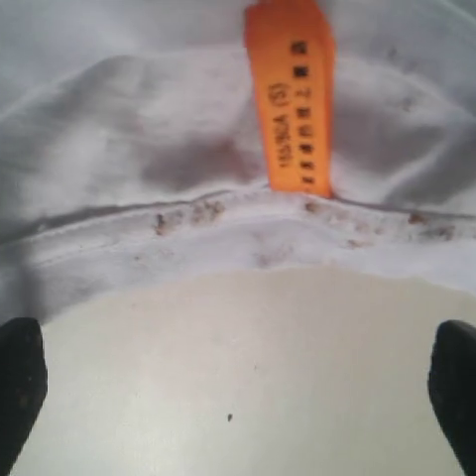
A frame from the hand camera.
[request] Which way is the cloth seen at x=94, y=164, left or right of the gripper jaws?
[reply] Hmm, left.
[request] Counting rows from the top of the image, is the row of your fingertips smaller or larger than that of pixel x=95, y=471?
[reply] The row number is smaller for the fingertips.
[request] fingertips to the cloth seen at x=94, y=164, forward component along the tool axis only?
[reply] 0.8 centimeters ahead.
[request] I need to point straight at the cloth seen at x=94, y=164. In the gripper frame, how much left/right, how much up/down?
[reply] Move the gripper 3.2 centimeters to the left and 4.4 centimeters up.
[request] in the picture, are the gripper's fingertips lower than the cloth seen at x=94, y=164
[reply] Yes.
